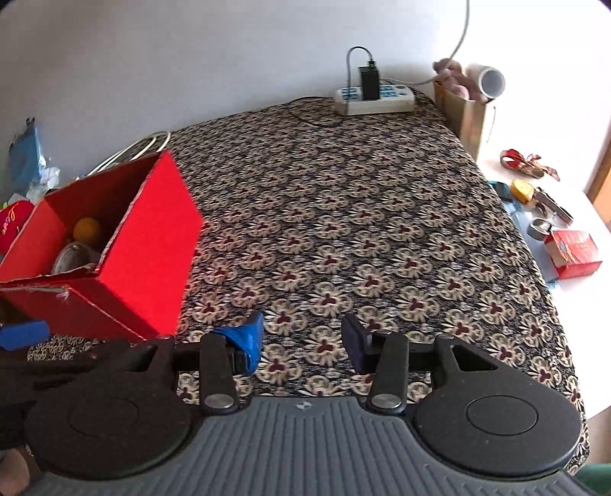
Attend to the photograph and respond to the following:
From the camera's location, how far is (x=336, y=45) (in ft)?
1.732

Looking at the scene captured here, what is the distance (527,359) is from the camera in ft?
0.651

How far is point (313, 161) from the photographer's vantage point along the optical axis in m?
0.444

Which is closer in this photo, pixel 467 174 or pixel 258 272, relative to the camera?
pixel 258 272

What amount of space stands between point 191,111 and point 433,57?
0.630 m

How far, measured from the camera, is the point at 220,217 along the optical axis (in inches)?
15.51

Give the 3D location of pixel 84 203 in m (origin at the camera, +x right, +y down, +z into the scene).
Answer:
(-0.351, -0.073, 0.349)

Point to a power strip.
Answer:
(378, 104)

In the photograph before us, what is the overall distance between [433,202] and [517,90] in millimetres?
610

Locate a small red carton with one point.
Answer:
[573, 254]

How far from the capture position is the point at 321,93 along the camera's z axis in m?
0.623

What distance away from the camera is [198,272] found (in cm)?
33.5

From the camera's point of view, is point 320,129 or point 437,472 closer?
point 437,472

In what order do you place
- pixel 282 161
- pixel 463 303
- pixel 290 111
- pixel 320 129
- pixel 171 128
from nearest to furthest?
pixel 463 303 < pixel 282 161 < pixel 320 129 < pixel 290 111 < pixel 171 128

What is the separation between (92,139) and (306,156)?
70.7 cm

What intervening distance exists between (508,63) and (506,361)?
0.755 meters

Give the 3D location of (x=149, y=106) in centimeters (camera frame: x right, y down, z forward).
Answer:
(-41.8, -38.3, 60.7)

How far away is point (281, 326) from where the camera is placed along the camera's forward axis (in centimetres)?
27.3

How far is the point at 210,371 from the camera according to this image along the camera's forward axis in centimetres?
6.6
